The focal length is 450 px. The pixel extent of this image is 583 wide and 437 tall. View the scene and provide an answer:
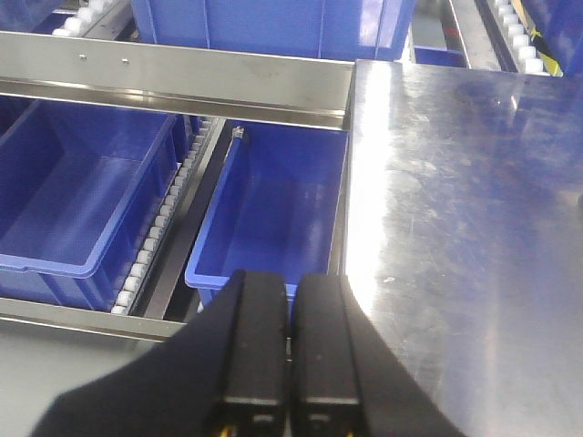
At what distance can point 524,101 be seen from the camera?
441 mm

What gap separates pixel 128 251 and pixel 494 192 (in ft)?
2.598

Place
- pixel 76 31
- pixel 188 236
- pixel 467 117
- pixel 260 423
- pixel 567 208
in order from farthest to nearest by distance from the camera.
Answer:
pixel 188 236 → pixel 76 31 → pixel 467 117 → pixel 567 208 → pixel 260 423

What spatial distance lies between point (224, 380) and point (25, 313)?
97.8 cm

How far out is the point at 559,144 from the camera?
1.247 feet

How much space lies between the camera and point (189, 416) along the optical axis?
63mm

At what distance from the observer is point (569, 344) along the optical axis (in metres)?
0.227

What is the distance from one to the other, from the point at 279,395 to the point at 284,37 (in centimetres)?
50.8

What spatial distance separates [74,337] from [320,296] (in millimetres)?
1042

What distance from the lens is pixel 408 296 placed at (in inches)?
9.73

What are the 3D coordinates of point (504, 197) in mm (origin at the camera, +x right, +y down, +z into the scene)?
(158, 0, 320)

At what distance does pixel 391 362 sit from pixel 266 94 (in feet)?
1.692

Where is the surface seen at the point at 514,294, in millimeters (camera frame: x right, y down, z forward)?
(130, 54, 252)

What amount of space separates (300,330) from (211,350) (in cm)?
2.0

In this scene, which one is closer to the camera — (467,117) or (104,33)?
(467,117)

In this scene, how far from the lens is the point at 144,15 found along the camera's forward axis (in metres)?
0.528

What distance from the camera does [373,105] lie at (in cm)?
42.5

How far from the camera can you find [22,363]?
3.100 ft

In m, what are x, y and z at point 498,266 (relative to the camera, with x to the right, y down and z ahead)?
(0.129, 0.041, 0.268)

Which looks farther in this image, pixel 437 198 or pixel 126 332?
pixel 126 332

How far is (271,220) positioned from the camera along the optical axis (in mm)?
1059

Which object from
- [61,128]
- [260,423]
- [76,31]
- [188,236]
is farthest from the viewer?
[61,128]

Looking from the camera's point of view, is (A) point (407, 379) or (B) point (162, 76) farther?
(B) point (162, 76)
